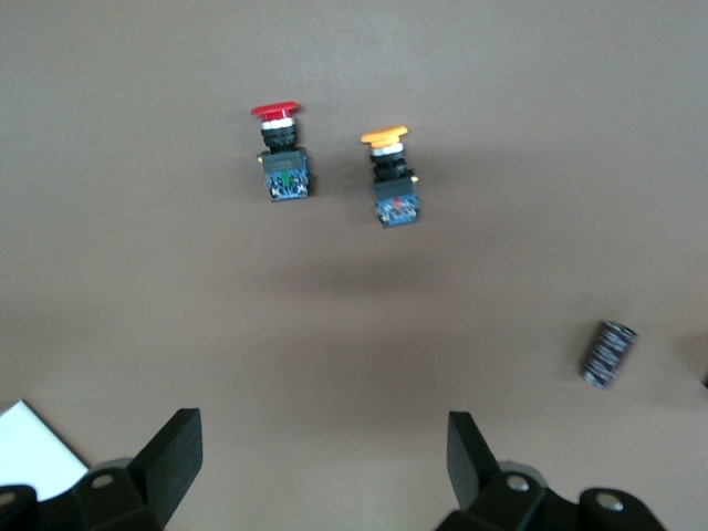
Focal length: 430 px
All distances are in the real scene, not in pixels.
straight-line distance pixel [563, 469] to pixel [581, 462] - 2.1 cm.
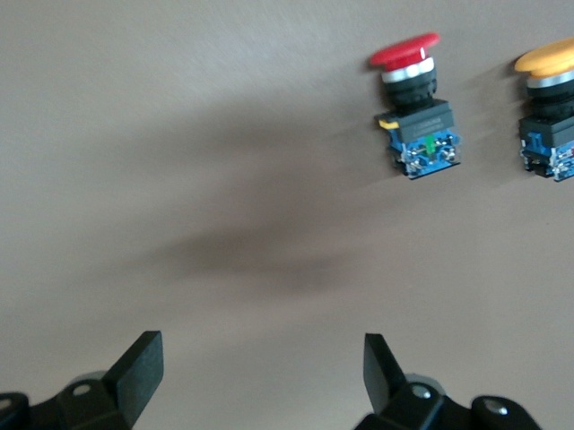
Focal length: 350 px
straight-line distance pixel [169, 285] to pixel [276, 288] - 8.1 cm.
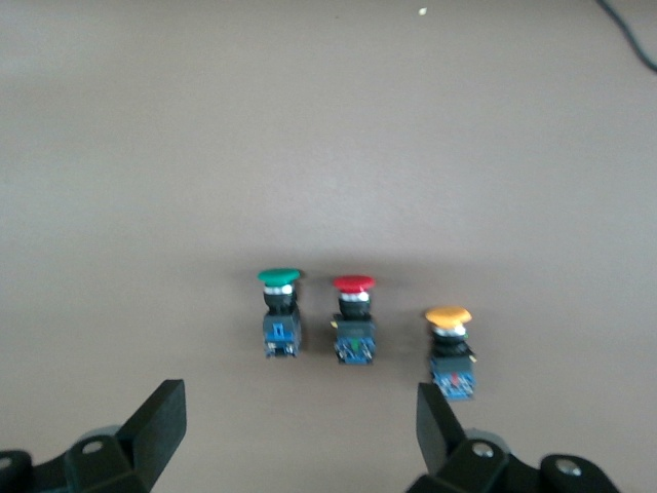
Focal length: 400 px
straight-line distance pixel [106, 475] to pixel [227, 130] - 34.3 cm.
